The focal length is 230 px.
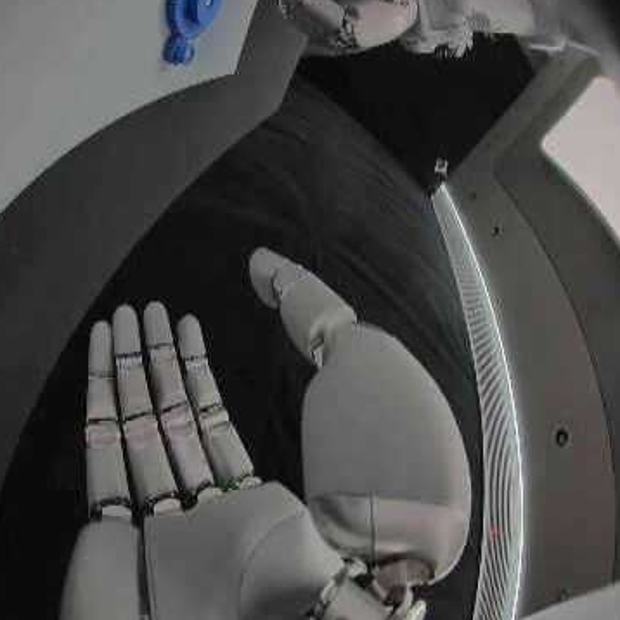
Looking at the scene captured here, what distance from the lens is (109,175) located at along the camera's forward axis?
0.14 m

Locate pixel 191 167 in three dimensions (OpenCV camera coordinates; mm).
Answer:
(-176, -187, 312)

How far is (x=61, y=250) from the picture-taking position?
117 millimetres

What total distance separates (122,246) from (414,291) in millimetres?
1470

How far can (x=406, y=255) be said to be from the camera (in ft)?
5.05

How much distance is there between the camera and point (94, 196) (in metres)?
0.14

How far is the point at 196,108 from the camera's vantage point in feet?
0.78

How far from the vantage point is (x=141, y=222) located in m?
0.24

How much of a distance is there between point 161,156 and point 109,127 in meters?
0.10

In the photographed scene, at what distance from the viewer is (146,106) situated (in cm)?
14.8

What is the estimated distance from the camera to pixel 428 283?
159.7 centimetres

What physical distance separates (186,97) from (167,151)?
5.6 centimetres

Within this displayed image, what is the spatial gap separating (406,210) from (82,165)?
221.9 cm

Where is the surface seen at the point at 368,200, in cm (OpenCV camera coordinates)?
(41.5, -61.2, 156.9)

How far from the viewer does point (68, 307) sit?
0.15 metres

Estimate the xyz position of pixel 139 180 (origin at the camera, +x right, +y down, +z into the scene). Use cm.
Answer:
(-17.7, -12.1, 19.6)

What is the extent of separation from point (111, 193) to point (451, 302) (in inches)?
82.02

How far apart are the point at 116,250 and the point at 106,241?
30 mm
